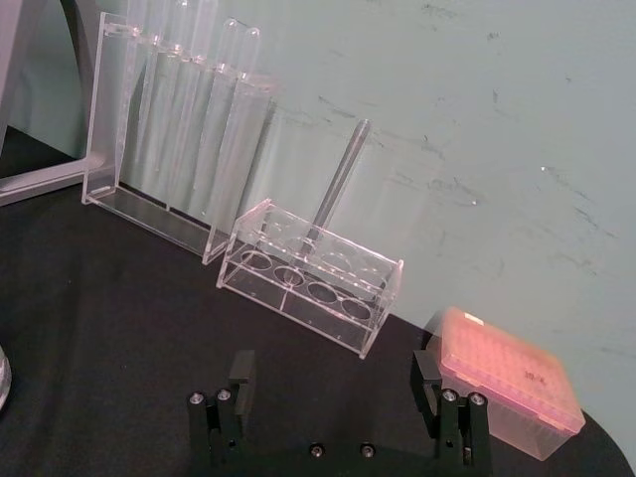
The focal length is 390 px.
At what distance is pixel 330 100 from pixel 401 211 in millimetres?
128

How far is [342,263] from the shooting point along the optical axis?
417 mm

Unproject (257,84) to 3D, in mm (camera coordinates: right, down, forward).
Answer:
(-49, -132, 335)

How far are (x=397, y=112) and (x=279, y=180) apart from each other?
0.140 metres

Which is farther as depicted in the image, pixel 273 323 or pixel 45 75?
pixel 45 75

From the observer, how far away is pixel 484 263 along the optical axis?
1.263ft

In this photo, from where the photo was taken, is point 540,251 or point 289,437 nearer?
point 289,437

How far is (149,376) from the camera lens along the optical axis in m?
0.270

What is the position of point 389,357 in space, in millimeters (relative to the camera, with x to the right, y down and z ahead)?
(70, 113, 371)

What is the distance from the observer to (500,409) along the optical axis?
31.7 centimetres

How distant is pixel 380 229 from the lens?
0.405m

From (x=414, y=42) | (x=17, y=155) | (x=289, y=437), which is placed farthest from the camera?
(x=17, y=155)

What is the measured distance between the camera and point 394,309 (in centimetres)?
43.1

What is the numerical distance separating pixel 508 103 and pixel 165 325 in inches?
13.32

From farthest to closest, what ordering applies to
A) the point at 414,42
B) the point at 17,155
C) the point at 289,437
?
the point at 17,155 → the point at 414,42 → the point at 289,437

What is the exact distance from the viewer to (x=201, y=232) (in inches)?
17.05

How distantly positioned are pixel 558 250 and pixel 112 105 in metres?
0.452

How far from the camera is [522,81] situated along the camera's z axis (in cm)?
32.2

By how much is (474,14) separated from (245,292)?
12.19 inches

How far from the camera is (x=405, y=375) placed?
0.360 m

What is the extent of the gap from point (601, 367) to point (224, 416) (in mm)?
414

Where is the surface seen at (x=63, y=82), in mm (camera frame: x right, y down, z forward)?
(-297, -183, 456)
